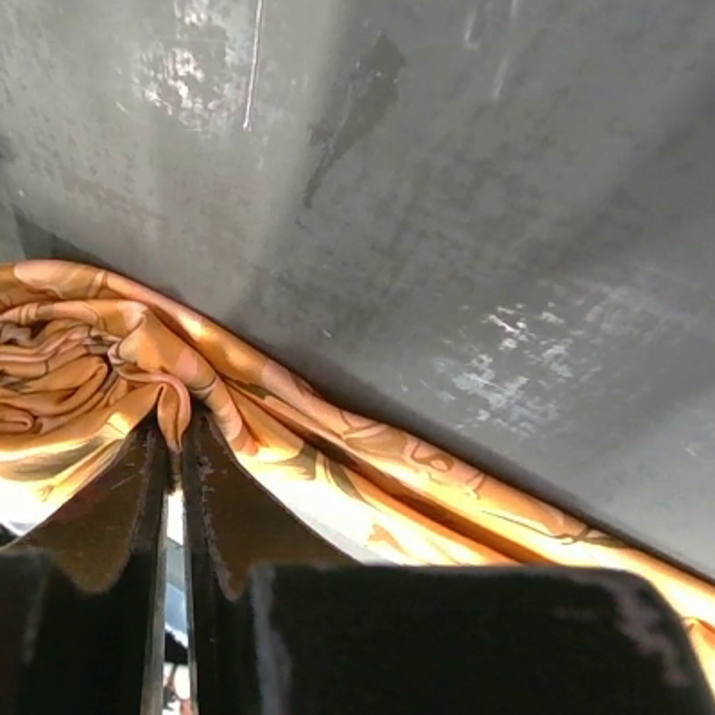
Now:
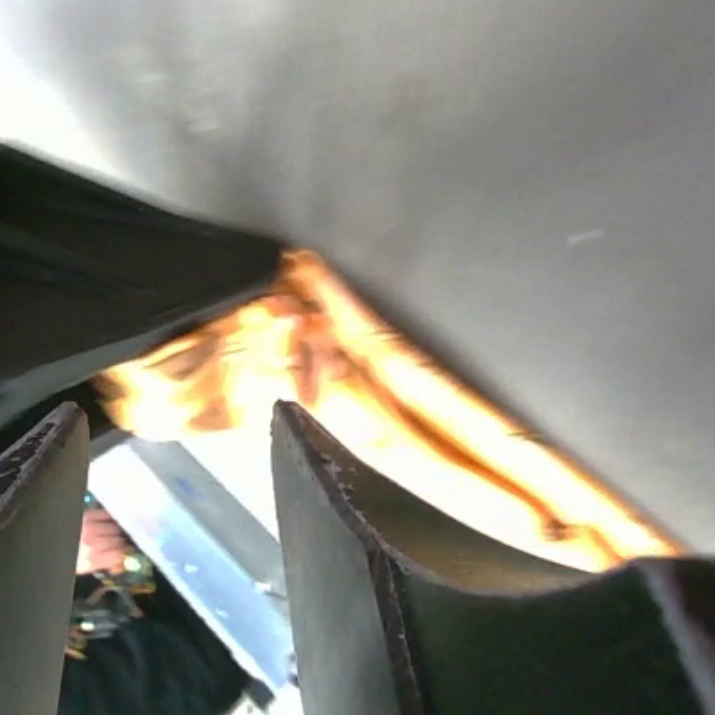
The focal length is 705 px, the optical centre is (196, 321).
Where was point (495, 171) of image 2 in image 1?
[501, 201]
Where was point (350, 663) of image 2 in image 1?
on the gripper
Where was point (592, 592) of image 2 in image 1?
on the gripper
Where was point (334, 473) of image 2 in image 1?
on the gripper
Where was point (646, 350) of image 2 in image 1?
out of view
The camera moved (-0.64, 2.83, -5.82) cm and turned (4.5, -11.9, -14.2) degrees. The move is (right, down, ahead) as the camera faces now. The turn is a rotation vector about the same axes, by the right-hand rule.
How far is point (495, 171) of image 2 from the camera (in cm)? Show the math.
In image 1: (501, 201)
Lens distortion: small
With the camera's turn undone = (501, 201) rotated by (-4.5, 11.9, 14.2) degrees = (708, 352)
Shift in x = 708 − 495 = 213 px
Pixels from centre = 708 − 196 = 512 px
Depth = (focal length × move right − pixels from centre × move ahead) / shift = (705 × (-0.64) − 512 × (-5.82)) / 213 = (-451.2 − (-2979.84)) / 213 = 2528.64 / 213 = 11.9 cm
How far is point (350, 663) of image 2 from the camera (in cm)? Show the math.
In image 1: it moves with the camera, so can't triangulate
Depth ≈ 7.9 cm
